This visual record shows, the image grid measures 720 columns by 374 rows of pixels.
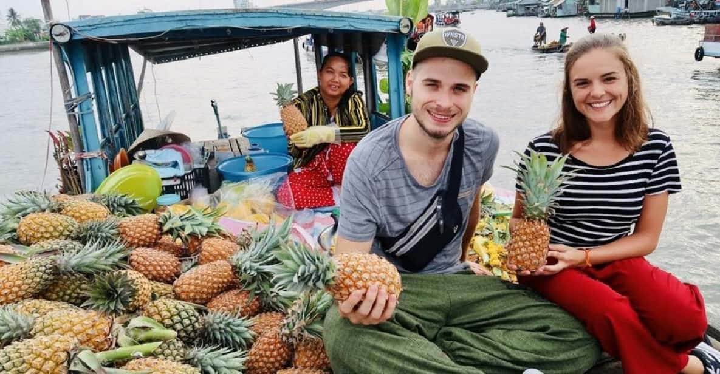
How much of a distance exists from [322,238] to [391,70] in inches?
120

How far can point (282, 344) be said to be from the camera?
2.44m

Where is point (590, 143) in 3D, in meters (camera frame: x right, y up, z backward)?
(1.33, 0.25, -2.85)

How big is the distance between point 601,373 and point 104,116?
19.2 feet

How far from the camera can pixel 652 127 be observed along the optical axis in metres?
2.79

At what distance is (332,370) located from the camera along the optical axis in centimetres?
241

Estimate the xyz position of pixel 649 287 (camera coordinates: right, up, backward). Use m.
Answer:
(1.47, -0.51, -2.52)

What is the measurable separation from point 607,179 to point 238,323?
2.10m

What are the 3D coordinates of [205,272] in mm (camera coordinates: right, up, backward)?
(-838, -465, -2682)

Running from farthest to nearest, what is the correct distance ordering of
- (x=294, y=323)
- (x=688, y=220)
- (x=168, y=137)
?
1. (x=688, y=220)
2. (x=168, y=137)
3. (x=294, y=323)

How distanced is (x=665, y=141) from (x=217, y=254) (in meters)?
2.61

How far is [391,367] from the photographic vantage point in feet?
7.09

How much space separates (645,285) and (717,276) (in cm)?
593

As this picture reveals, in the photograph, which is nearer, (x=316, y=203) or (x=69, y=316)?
(x=69, y=316)

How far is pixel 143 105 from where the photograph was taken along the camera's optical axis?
89.6 feet

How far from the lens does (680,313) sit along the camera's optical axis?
2.41m

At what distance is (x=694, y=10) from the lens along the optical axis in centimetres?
5012

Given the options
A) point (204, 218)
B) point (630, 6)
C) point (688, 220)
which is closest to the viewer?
point (204, 218)

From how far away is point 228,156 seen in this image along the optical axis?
7.15 meters

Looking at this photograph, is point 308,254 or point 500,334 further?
point 500,334

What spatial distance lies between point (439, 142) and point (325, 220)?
2.86 metres

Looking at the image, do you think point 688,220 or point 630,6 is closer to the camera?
point 688,220

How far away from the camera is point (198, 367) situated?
214 cm
